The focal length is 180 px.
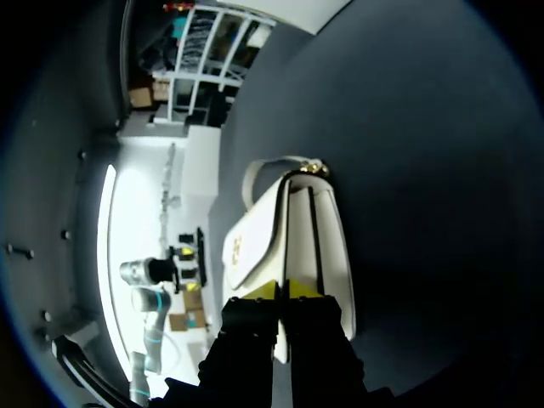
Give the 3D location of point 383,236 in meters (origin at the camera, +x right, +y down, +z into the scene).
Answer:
(0.067, 0.017, 0.104)

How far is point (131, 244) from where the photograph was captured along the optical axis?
83.78 inches

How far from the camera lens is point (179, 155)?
2646 millimetres

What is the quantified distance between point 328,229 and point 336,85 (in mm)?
138

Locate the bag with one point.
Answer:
[286,247]

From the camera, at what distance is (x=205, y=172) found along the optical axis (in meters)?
0.630

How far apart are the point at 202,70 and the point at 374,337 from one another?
3114 mm

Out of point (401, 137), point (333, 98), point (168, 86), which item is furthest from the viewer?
point (168, 86)

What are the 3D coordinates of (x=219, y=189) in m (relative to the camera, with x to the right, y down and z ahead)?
(-0.218, -0.075, 0.615)

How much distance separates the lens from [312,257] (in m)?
0.124

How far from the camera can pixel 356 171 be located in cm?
12.6

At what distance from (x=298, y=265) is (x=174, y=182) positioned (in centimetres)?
270.6

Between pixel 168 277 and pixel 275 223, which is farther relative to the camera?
pixel 168 277

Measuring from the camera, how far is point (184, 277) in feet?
6.907

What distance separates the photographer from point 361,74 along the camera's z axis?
0.111 m

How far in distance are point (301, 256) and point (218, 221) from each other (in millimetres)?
548

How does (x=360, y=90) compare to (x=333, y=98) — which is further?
(x=333, y=98)

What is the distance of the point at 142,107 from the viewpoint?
2.326 meters
